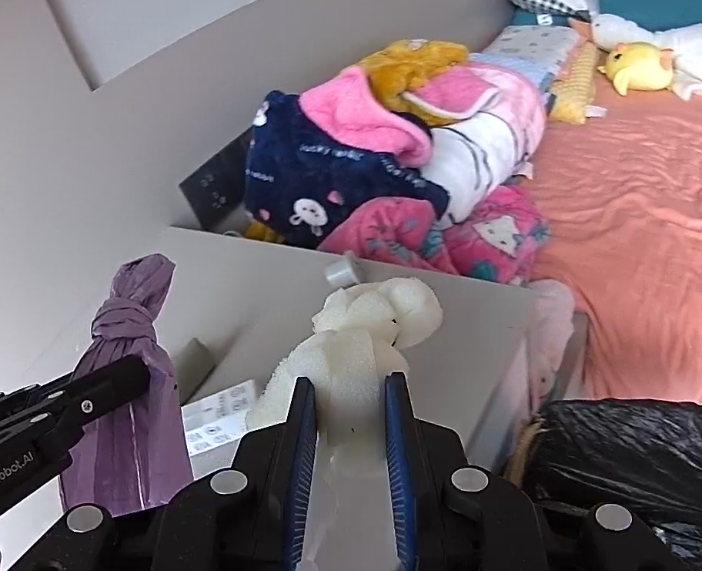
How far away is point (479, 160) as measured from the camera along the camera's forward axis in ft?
2.357

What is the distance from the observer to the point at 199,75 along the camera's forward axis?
616 mm

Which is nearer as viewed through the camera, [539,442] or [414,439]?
[414,439]

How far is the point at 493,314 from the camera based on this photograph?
342 mm

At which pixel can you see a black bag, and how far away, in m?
(696, 495), 0.333 m

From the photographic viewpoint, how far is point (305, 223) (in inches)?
24.09

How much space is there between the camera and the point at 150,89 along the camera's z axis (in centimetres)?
56.0

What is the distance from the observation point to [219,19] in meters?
0.618

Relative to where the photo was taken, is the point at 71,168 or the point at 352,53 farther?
the point at 352,53

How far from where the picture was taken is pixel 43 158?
1.523 ft

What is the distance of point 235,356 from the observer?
0.396m

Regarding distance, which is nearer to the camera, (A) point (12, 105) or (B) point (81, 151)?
(A) point (12, 105)

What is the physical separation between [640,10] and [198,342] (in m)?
1.657

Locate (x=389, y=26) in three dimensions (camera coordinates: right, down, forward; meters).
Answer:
(0.089, -0.586, 0.959)

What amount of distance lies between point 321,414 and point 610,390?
76.0cm

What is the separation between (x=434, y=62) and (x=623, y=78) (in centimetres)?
64.6

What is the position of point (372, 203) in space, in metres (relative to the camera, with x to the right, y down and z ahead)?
(0.025, -0.094, 0.538)

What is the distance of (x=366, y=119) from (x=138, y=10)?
1.153ft
